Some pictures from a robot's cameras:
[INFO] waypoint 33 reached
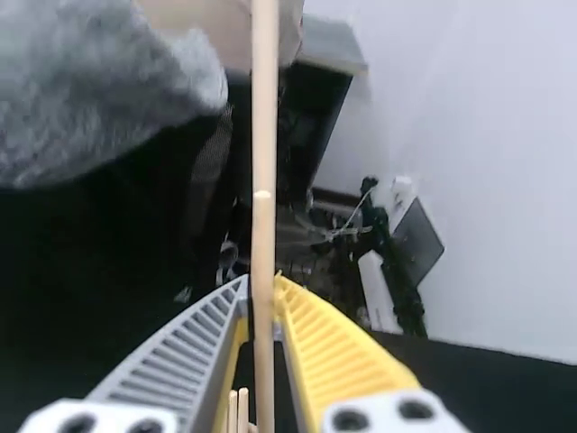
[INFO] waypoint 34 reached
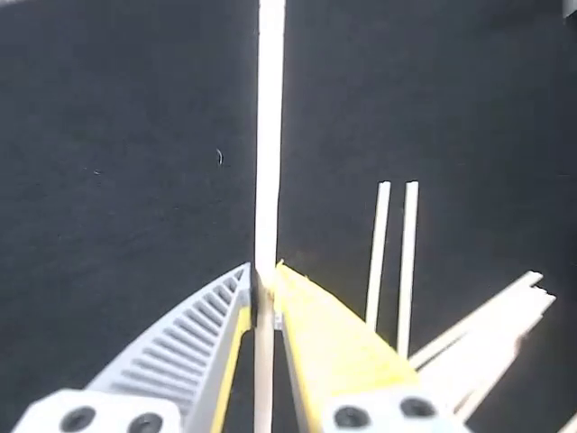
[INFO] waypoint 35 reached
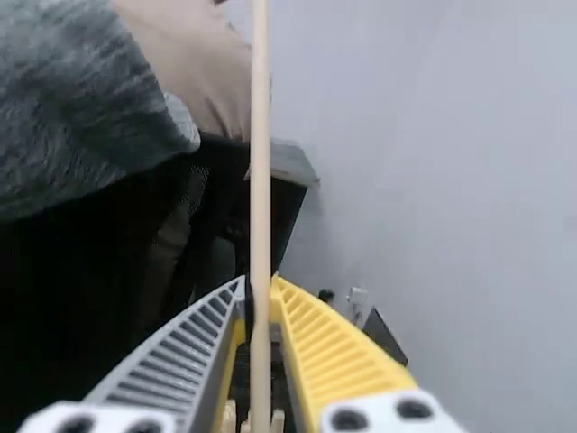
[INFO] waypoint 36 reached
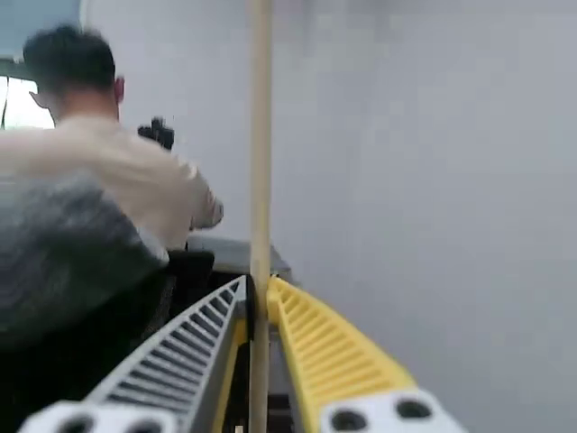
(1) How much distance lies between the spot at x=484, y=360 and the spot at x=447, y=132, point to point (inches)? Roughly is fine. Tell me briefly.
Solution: Best guess: 22 in.
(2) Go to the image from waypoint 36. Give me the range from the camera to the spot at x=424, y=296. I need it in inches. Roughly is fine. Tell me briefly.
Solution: Its depth is about 43 in.
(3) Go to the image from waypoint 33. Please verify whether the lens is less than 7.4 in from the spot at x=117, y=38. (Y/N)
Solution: N.
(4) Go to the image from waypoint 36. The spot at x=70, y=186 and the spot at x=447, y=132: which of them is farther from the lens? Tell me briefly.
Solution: the spot at x=447, y=132
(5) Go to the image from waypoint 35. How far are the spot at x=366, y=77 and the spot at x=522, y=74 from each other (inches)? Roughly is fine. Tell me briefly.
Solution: That's roughly 22 in.
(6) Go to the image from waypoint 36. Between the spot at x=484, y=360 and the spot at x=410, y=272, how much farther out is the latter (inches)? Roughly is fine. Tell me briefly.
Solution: The gap is 11 in.
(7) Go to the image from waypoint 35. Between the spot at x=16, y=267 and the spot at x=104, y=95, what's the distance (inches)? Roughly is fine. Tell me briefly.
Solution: It's about 11 in.
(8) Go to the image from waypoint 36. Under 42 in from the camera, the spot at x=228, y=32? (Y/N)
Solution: N.
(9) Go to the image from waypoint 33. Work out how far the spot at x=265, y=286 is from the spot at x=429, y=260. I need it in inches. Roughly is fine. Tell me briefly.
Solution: Just about 47 in.
